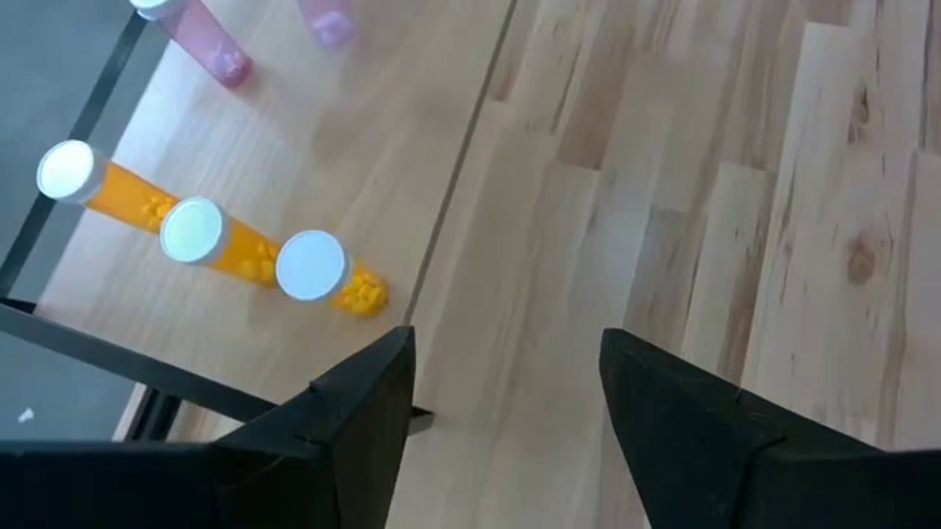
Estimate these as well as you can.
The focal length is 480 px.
Question: Imagine walking toward the camera from a point far beyond both objects along its line of sight. Which would you reach first, the white cap located at (312, 269) or the pink white-capped bottle located at (208, 44)?
Answer: The pink white-capped bottle

Question: In a coordinate system for this image where y increases upward, would the pink white-capped bottle located at (208, 44) get a higher y value than the white cap located at (312, 269)?
Answer: Yes

